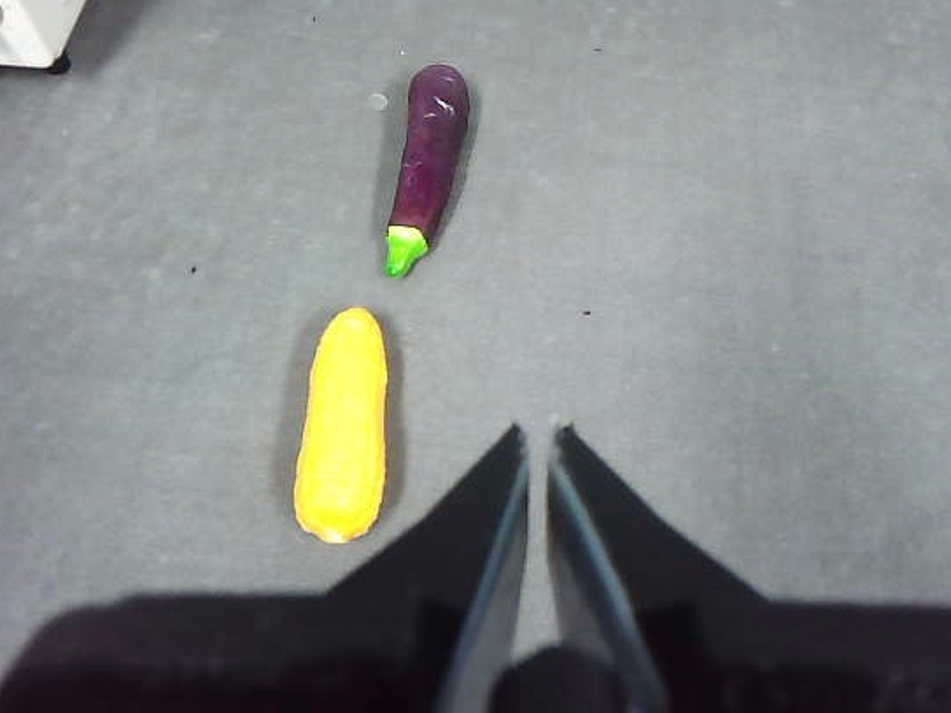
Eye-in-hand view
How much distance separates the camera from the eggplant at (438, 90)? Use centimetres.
53.4 centimetres

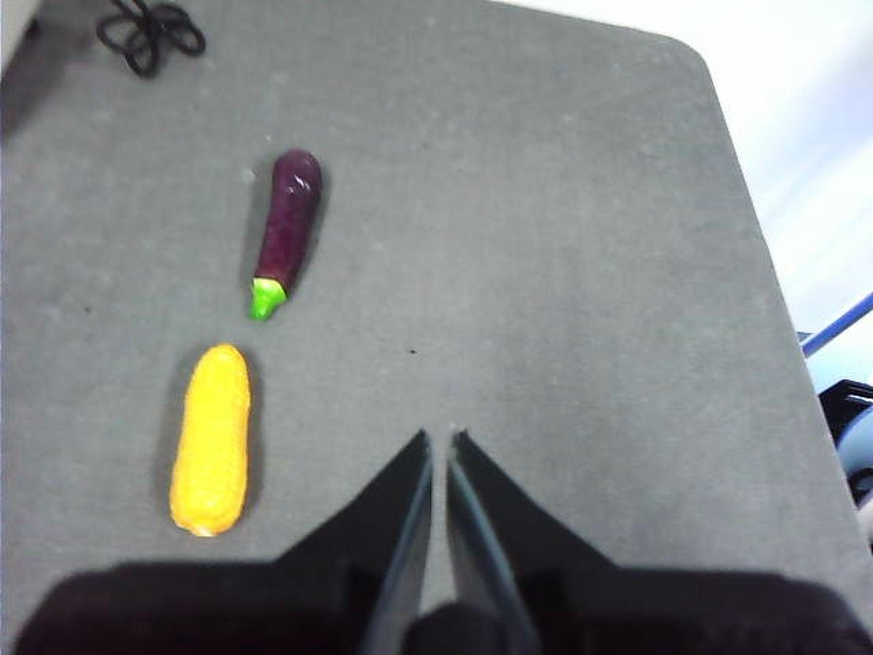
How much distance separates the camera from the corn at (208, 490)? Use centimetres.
37.8 centimetres

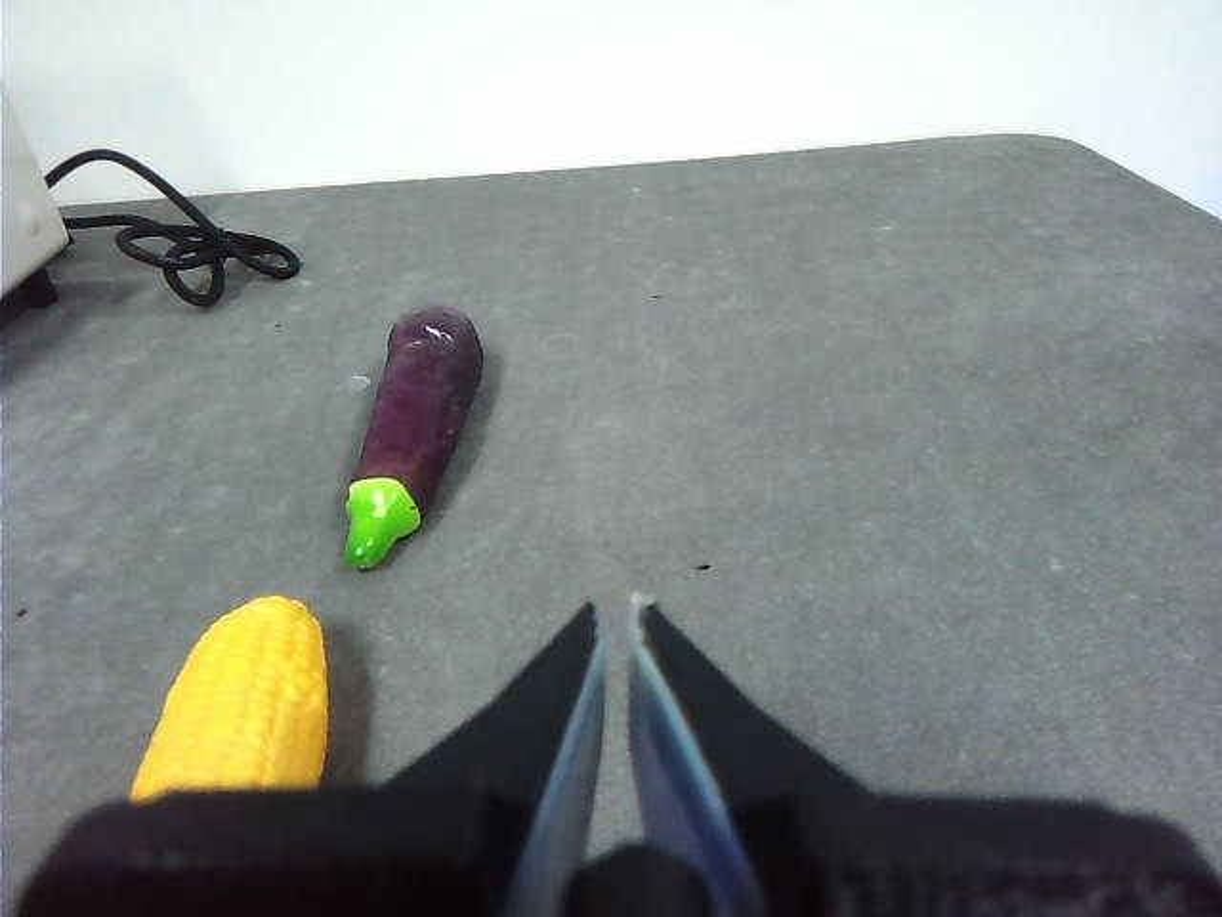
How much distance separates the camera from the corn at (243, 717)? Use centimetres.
21.7 centimetres

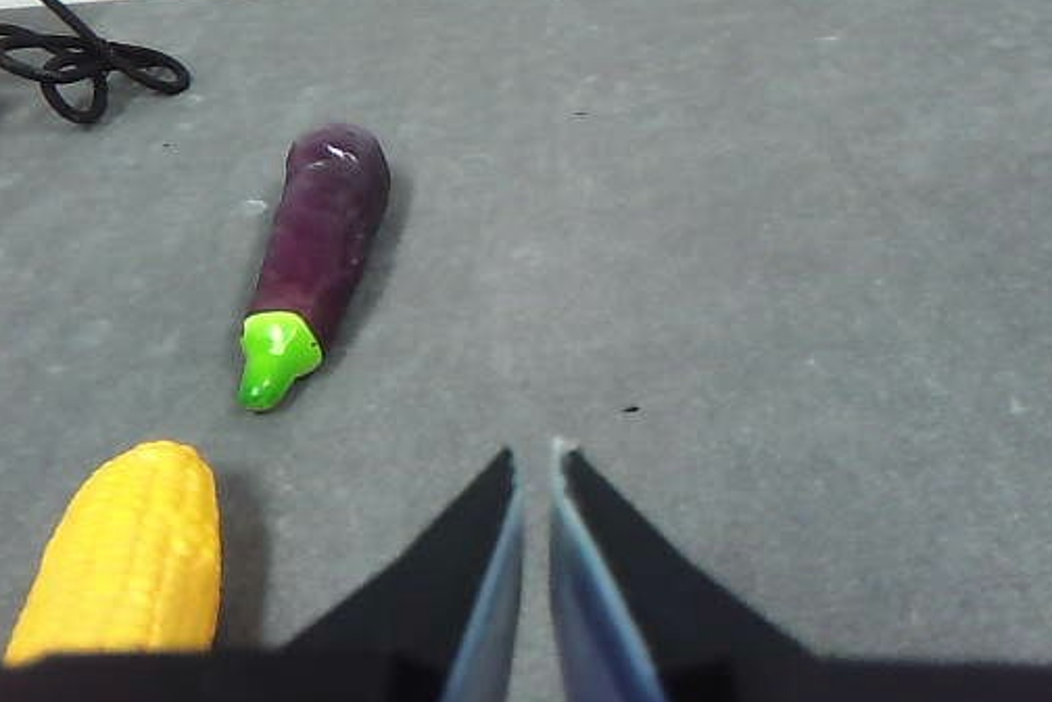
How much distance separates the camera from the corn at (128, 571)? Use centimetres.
21.7 centimetres

